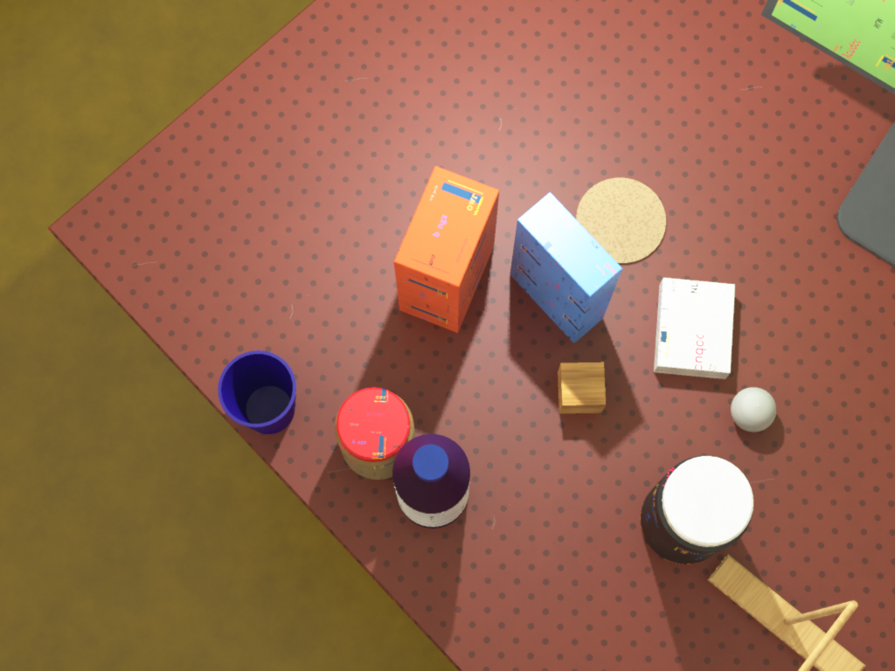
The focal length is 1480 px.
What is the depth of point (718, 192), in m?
1.495
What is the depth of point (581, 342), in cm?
145.8
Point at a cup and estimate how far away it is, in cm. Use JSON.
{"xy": [259, 391], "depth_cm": 144.2}
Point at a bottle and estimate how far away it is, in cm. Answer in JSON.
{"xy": [432, 480], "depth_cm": 124.6}
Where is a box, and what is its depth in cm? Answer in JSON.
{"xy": [694, 328], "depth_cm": 143.2}
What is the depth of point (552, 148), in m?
1.507
